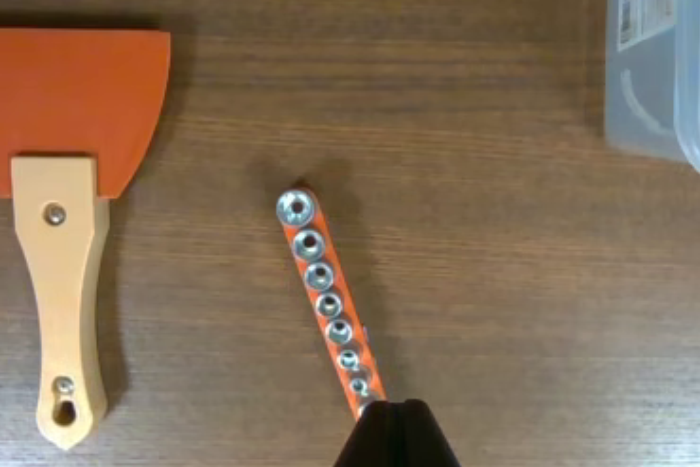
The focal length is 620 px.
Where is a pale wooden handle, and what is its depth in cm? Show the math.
Position in the image: (57, 203)
Endpoints: (56, 157), (81, 438)
Apparent size = sqrt((81 - 56)^2 + (438 - 157)^2) = 282 px
Physical size ≈ 12.3 cm
Depth = focal length * physical size / apparent size = 620 * 12.3 / 282 = 27.0 cm
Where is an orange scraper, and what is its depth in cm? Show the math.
Position in the image: (50, 91)
Endpoints: (42, 433), (50, 28)
Apparent size = sqrt((50 - 42)^2 + (433 - 28)^2) = 405 px
Physical size ≈ 17.5 cm
Depth = focal length * physical size / apparent size = 620 * 17.5 / 405 = 26.8 cm
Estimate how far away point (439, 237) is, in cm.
28.2
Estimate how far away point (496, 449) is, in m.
0.294
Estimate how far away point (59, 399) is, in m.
0.269
